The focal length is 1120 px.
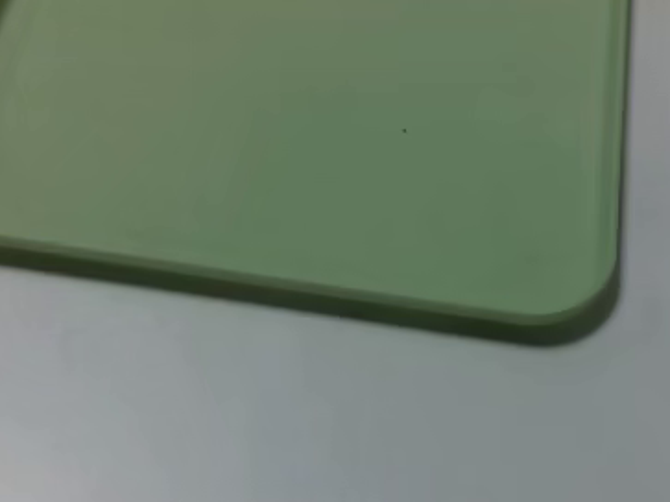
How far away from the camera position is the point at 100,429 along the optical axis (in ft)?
1.205

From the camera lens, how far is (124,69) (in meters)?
0.451

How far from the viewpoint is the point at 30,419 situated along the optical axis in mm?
369

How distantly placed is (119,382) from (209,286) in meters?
0.047

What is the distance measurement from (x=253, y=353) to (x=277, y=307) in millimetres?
20

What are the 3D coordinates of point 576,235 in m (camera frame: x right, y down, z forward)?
(0.089, -0.006, 0.411)

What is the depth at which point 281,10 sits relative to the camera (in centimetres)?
47.1

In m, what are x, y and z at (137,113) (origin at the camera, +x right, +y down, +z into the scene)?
(-0.075, -0.052, 0.438)

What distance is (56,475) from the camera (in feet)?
1.176

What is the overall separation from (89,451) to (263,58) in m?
0.176

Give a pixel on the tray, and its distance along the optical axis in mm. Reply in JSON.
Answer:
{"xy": [288, 78], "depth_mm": 451}

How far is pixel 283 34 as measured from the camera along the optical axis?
464 millimetres

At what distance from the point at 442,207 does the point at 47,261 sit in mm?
143

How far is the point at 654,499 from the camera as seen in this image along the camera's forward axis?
35.8 cm

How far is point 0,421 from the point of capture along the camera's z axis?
36.8 cm
